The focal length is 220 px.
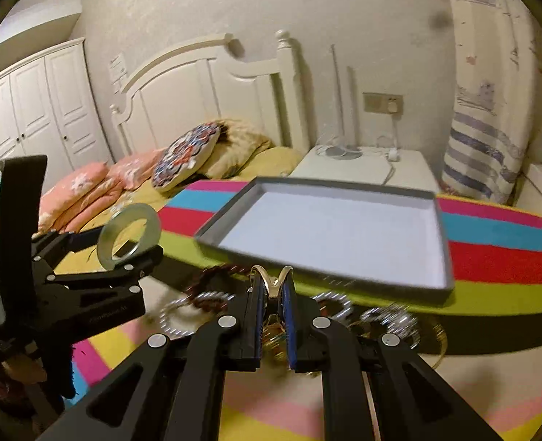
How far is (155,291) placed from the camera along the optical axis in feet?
0.809

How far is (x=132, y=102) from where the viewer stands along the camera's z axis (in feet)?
4.046

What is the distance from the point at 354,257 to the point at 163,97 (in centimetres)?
141.7

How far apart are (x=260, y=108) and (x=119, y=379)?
1.094 metres

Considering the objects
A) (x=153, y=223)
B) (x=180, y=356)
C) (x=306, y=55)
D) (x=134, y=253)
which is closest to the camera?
(x=180, y=356)

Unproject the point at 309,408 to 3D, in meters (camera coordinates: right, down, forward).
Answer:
(0.029, 0.139, 0.121)

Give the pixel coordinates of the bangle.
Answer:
(129, 235)

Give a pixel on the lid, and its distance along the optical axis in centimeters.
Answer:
(341, 235), 27.0 centimeters

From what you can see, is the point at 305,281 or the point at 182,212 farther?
the point at 182,212

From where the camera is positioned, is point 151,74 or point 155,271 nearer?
point 155,271

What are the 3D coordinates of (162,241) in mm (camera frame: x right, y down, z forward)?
(-178, 33, 335)

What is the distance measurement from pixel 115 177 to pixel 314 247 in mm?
1284

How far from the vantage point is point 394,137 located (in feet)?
2.715

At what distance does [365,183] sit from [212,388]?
32.1cm

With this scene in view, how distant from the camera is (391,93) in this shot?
2.372 ft

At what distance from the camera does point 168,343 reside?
6.0 cm

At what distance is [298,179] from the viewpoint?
357 millimetres

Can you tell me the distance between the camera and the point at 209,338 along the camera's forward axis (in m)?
0.064

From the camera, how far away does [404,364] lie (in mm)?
49
